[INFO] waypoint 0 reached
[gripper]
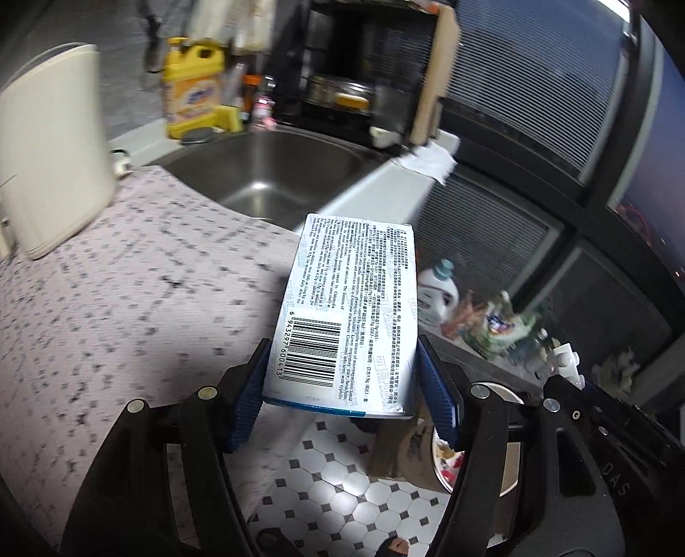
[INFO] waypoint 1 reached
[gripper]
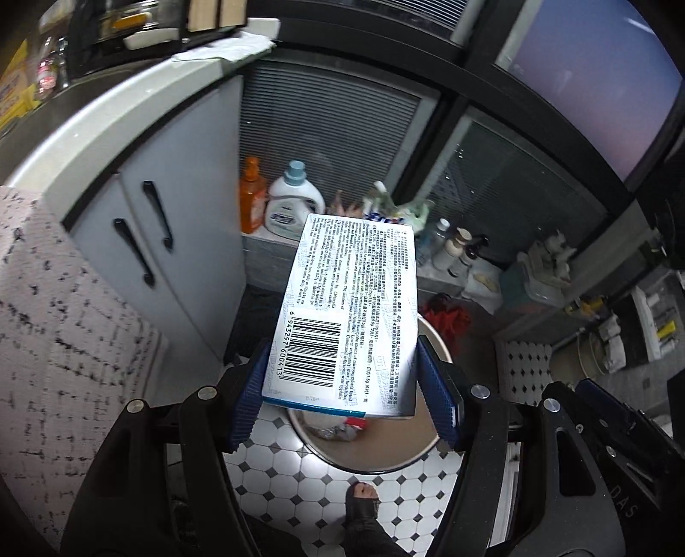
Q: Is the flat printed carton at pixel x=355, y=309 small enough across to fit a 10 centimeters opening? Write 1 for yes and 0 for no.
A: 1
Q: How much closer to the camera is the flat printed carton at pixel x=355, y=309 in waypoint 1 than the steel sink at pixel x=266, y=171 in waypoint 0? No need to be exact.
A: 46 centimeters.
